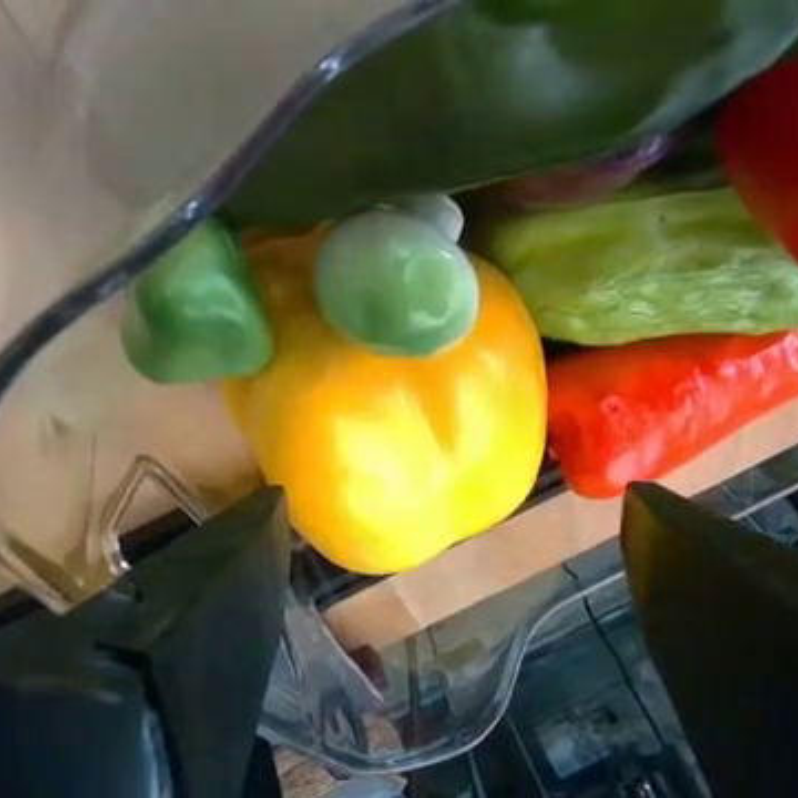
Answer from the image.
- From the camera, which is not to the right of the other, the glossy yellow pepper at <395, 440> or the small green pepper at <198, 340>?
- The small green pepper.
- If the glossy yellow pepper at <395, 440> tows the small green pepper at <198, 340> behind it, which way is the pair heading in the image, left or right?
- Right.
